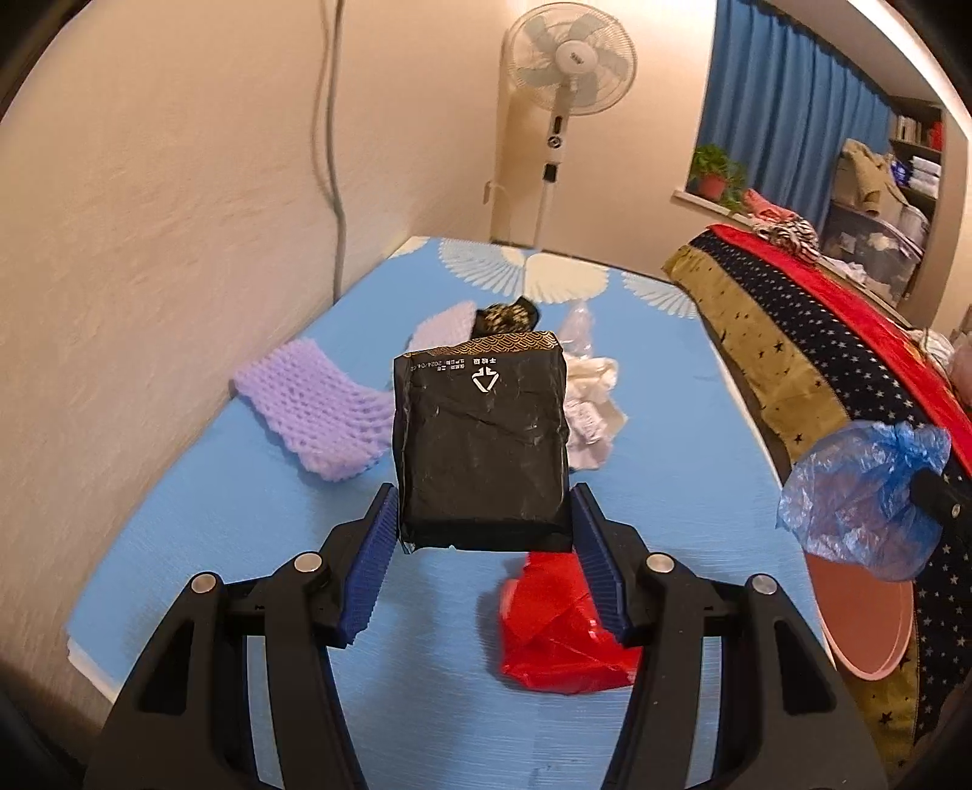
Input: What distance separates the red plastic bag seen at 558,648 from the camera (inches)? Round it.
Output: Estimated at 5 in.
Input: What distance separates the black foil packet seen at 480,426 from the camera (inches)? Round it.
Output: Estimated at 5 in.
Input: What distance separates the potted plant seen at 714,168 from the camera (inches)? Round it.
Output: Estimated at 50 in.
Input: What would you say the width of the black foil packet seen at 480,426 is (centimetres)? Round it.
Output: Somewhere near 6 cm.
